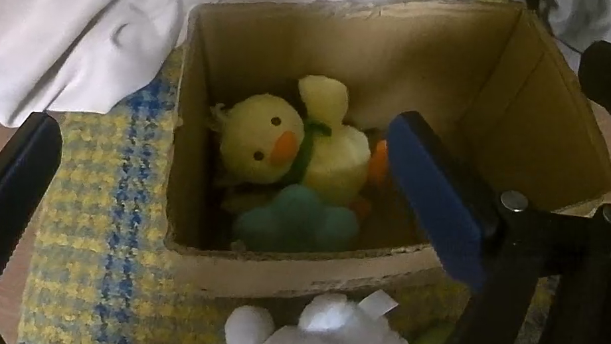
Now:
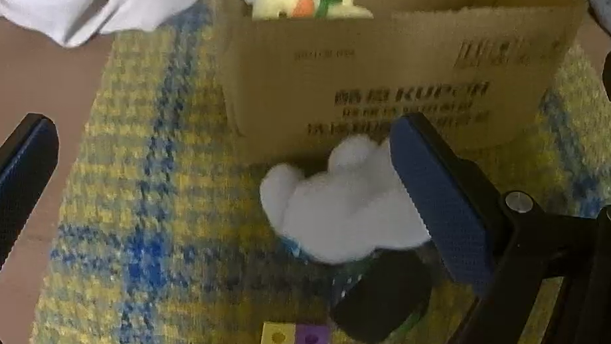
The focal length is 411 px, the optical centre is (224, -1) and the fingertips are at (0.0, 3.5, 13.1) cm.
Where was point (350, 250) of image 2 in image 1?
out of view
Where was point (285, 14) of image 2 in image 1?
[262, 156]
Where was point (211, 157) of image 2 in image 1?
[172, 283]
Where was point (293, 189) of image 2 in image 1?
out of view
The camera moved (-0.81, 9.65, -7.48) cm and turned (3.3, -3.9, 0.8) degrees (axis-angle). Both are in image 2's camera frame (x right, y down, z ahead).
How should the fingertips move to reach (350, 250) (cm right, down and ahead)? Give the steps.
Same point in image 1: out of view, so can't triangulate
Estimated depth ≈ 18.6 cm
Right of the camera ≈ 6.9 cm
Down from the camera ≈ 13.7 cm
From the fingertips = (right, down, depth) - fingertips = (6.9, 13.7, 18.6) - (0.0, 3.5, 13.1) = (6.9, 10.2, 5.5) cm
Between the fingers? no
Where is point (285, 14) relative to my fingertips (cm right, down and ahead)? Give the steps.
Same point in image 1: (262, 156)
Lens distortion: small
Corrected for the turn = (262, 156) rotated by (-3.3, 3.9, -0.8) degrees = (294, 185)
Parallax in y = 185 - 14 = 171 px
Pixels from centre = 185 - (-1) = 186 px
Depth = (focal length * move down - pixels from centre * move ahead) / parallax = (411 * 9.65 - 186 * (-7.48)) / 171 = (3966.15 - (-1391.28)) / 171 = 5357.43 / 171 = 31.3 cm
Right of the camera = (x - centre x) * depth / focal length = (285 - 224) * 31.3 / 411 = 4.6 cm
Down from the camera = (y - centre y) * depth / focal length = (14 - (-1)) * 31.3 / 411 = 1.1 cm
From the fingertips = (right, down, depth) - fingertips = (4.6, 1.1, 31.3) - (0.0, 3.5, 13.1) = (4.6, -2.4, 18.2) cm
Between the fingers? no
